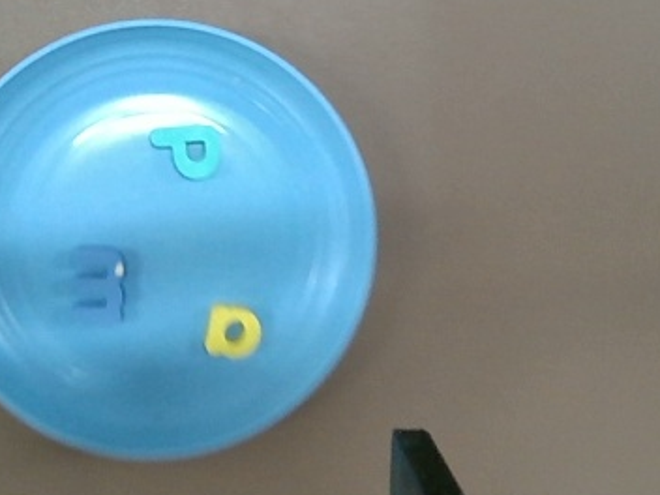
The blue plate located at (x=154, y=233), left of the hand or right of it? Use a full sentence.
The blue plate located at (x=154, y=233) is positioned to the gripper's left.
How far is it, along the gripper's heading, from the fingertips to the blue plate located at (x=154, y=233)? Use a full sentence.
In the pointing direction, the distance still to close between the jaws and the blue plate located at (x=154, y=233) is 18 cm.
How far is the blue plate located at (x=154, y=233) from the tool's pointing line, up or down, in the wrist camera image? Use a full sentence.
To bring the jaws onto the blue plate located at (x=154, y=233) vertically in the wrist view, the gripper should travel 2 cm up.
